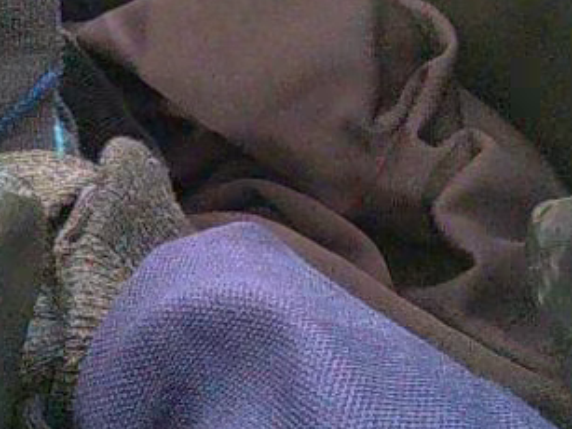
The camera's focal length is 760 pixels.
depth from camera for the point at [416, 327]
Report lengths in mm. 135 mm.
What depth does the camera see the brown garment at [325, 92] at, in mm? 175 mm.
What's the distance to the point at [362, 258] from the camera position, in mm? 167 mm.
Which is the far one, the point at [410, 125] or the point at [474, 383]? The point at [410, 125].
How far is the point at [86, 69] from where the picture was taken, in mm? 177 mm.
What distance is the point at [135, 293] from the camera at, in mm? 103 mm.
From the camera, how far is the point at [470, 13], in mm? 200 mm.
